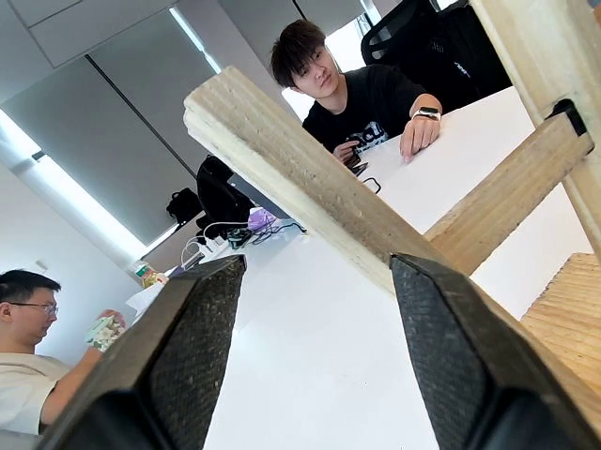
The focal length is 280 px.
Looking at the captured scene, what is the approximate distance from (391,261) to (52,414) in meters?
1.03

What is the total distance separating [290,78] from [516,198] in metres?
0.99

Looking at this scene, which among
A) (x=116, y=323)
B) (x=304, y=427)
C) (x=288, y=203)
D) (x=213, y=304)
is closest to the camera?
(x=213, y=304)

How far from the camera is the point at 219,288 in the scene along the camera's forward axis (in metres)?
0.08

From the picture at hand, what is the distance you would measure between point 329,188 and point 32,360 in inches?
44.47

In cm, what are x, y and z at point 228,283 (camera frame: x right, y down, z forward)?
(-2.5, 1.2, 8.8)

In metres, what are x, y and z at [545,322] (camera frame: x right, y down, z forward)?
(0.161, 0.054, 0.194)

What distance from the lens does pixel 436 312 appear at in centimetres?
6.8

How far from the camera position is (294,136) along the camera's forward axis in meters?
0.10

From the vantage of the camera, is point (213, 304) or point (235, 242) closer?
point (213, 304)

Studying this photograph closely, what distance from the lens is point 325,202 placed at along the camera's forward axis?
10.0 cm

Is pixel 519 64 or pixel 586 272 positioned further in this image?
pixel 586 272

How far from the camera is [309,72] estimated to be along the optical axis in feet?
3.01

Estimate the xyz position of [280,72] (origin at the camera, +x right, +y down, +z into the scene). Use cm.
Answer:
(-9.5, -56.8, 94.7)

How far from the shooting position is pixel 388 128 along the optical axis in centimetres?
99.6

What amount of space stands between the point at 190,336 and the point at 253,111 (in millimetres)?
77

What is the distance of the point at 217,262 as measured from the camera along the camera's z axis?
92 mm

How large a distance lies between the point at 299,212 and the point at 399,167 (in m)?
0.65

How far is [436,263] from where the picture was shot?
0.08 m

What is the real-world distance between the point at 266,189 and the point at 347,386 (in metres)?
0.23

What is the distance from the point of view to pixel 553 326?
18.8 cm

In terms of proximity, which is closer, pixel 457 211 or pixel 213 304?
pixel 213 304

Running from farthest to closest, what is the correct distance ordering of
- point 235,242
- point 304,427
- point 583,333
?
1. point 235,242
2. point 304,427
3. point 583,333
